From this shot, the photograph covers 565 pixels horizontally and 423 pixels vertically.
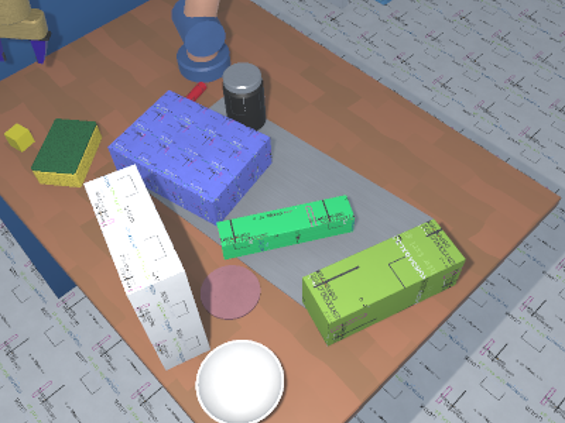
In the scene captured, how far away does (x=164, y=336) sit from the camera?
2.399 feet

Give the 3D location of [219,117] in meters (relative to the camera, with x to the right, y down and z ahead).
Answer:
(-0.103, -0.153, 0.981)

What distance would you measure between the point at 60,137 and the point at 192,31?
0.287 metres

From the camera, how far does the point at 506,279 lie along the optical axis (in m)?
1.661

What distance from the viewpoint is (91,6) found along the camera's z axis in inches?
46.93

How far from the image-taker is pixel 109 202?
2.292 feet

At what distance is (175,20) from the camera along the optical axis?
3.507 ft

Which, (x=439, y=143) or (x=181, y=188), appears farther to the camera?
(x=439, y=143)

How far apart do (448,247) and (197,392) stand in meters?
0.381

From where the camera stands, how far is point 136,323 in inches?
33.29

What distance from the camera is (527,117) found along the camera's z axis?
2.013m

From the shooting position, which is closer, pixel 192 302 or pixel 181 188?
pixel 192 302

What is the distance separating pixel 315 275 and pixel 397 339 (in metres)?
0.146

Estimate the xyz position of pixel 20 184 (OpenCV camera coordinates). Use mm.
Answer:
(-435, -46, 1000)

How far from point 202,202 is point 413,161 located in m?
0.358

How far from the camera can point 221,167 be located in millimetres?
920

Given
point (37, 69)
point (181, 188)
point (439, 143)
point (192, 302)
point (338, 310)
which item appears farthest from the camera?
point (37, 69)
